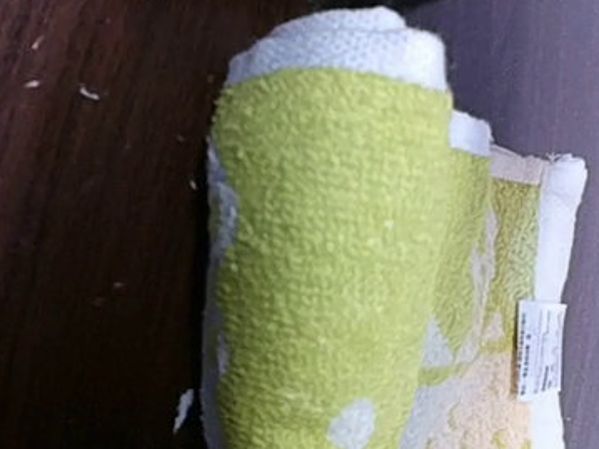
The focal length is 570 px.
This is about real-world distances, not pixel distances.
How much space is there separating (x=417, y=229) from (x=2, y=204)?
0.198ft

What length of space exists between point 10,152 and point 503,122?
15.0 cm

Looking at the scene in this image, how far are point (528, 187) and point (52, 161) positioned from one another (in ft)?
0.42

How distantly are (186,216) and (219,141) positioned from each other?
0.84 inches

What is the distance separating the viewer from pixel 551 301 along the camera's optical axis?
16.8 centimetres

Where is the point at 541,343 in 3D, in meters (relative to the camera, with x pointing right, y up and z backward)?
(0.075, -0.037, -0.164)

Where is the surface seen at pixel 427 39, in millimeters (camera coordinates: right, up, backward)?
(18, 26, -76)

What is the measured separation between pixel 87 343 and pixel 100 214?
0.070 ft

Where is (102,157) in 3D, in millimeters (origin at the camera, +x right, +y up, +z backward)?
(-32, 11, -87)

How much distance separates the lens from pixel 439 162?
0.08 metres

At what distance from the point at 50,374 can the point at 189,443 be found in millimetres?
32

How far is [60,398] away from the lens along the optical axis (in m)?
0.08

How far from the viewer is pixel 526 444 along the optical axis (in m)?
0.16

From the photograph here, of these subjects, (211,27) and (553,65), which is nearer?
(211,27)

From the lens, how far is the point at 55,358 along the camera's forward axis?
8.3 centimetres

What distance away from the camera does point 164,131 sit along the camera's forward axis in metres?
0.09

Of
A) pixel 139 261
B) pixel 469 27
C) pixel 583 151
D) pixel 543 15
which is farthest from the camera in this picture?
pixel 583 151

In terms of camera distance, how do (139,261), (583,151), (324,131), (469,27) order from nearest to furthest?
(324,131), (139,261), (469,27), (583,151)

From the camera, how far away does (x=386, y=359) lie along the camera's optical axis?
0.259 ft

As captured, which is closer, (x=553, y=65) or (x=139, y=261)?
(x=139, y=261)

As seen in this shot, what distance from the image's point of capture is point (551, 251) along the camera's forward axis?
16.6 cm

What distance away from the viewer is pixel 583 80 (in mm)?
232

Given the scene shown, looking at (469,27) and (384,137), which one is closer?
(384,137)
